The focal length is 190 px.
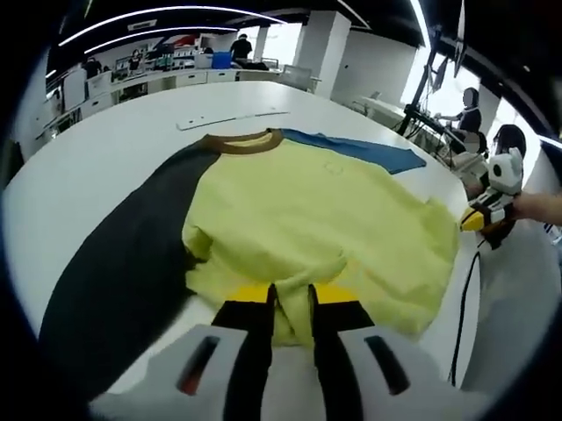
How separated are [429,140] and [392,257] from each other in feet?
6.865

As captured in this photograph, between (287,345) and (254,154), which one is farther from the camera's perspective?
(254,154)

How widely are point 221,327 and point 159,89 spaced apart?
469.0cm

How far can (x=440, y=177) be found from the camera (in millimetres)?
415

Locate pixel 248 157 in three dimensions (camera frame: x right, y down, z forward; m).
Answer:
(-0.057, -0.068, 0.246)

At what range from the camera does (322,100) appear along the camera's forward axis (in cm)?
73.0

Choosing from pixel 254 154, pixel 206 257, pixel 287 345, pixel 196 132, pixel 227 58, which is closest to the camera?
pixel 287 345

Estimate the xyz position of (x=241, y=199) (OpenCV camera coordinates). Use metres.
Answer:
(-0.048, -0.007, 0.179)

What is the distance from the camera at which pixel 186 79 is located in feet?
4.814

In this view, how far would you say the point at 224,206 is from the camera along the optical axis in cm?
16.3

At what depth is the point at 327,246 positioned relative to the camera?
15.6 cm

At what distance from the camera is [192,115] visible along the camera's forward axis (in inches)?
13.95

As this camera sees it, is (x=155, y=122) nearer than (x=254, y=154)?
No

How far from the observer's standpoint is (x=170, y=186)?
0.175 metres

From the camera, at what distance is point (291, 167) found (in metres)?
0.248

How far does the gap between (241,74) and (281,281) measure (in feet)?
9.005

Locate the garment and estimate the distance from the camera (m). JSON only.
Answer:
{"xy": [307, 219], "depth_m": 0.179}

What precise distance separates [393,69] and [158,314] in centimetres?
519.1
